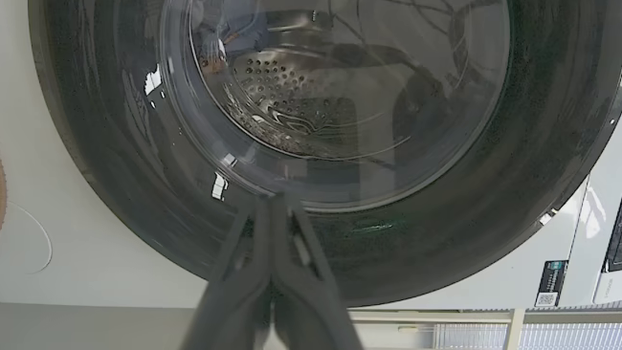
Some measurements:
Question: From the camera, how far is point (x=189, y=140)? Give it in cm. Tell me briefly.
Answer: The camera depth at point (x=189, y=140) is 41.2 cm.

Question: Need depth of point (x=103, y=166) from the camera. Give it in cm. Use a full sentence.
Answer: From where the picture was taken, point (x=103, y=166) is about 39.2 cm away.

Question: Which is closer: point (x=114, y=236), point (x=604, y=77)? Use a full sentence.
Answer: Between point (x=114, y=236) and point (x=604, y=77), the one closer to the camera is point (x=604, y=77).

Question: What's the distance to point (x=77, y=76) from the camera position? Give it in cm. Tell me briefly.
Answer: The camera is separated from point (x=77, y=76) by 35.2 cm.

